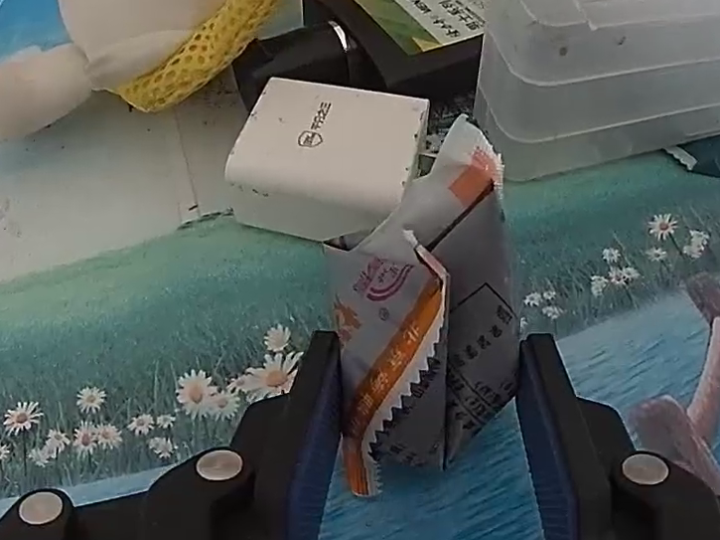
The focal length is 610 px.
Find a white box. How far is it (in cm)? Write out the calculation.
Position in the image: (323, 161)
Opposite edges: (311, 239), (335, 85)
Size in the image = √((335 − 311)² + (239 − 85)²) = 156 px
Physical size ≈ 4.0 cm
Distance from the camera = focal length × physical size / size in the image = 610 × 4.0 / 156 = 15.6 cm
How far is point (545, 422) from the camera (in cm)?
9.1
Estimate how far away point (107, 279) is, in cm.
14.4
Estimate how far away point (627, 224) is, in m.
0.172
